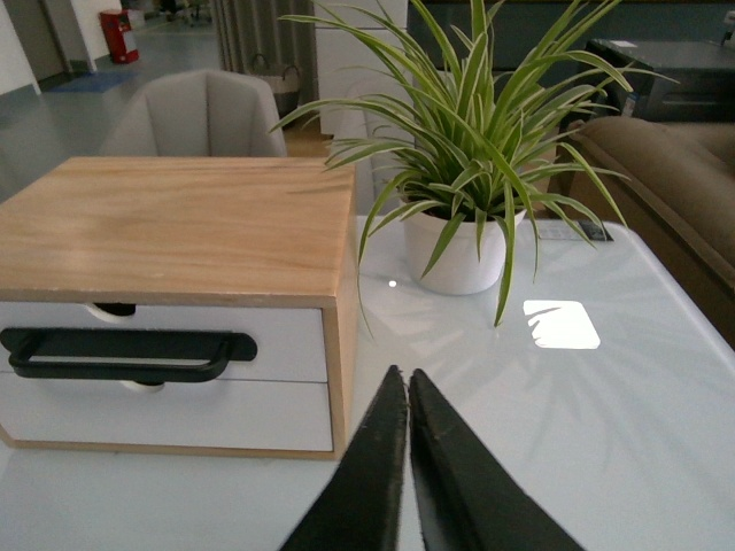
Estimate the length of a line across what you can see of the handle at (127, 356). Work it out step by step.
Actual size ≈ 18.2 cm
Endpoints: (10, 354), (250, 359)
Apparent size = sqrt((250 - 10)^2 + (359 - 354)^2) = 240 px
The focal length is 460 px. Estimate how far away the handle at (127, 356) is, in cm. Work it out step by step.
Depth = focal length * actual size / apparent size = 460 * 18.2 / 240 = 34.9 cm
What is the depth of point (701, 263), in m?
1.00
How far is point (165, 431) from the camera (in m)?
0.43
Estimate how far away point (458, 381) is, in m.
0.54
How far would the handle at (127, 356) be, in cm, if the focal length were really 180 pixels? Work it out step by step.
Depth = focal length * actual size / apparent size = 180 * 18.2 / 240 = 13.7 cm
